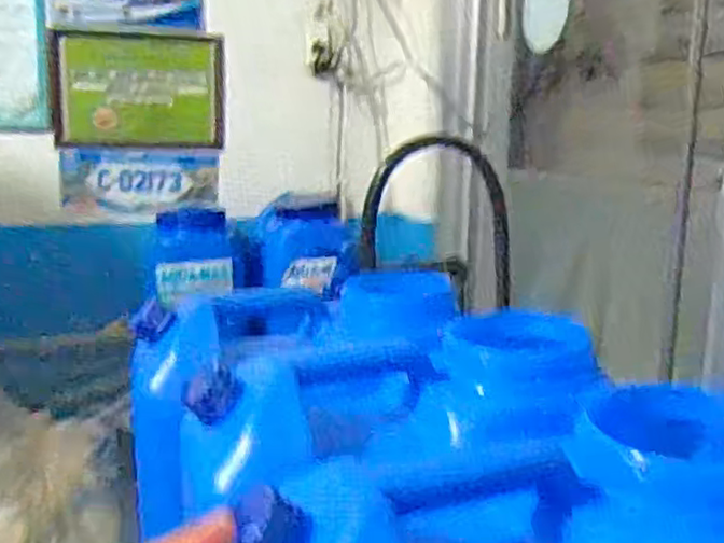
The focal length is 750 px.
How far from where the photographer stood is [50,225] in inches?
60.56

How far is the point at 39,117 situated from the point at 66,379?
511 millimetres

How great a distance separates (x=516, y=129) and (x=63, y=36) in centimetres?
86.6

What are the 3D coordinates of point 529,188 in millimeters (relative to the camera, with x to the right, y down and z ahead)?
(275, -137, 1232)

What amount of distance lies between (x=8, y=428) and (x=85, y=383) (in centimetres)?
16.7

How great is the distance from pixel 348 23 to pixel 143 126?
0.462 meters

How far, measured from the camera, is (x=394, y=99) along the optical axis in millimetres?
1565

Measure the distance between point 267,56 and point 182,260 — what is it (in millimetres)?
484

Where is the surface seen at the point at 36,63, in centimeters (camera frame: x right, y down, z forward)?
(-60.0, -38.4, 138.3)

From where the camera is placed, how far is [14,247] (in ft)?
4.901

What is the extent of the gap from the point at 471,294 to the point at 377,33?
0.568 metres

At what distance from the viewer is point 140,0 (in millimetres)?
1417

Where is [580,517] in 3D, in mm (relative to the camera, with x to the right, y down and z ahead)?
(114, 129, 393)

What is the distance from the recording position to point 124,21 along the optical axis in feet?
4.647

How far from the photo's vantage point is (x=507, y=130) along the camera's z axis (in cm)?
145.7

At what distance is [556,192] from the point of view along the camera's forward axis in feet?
3.919

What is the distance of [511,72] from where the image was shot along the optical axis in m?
1.450

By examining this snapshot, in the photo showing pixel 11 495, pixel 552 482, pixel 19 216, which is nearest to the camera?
pixel 552 482

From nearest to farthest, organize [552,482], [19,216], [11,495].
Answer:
[552,482]
[11,495]
[19,216]

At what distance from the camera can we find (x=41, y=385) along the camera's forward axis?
1458 mm

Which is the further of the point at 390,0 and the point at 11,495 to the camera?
the point at 390,0

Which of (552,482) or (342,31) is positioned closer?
(552,482)
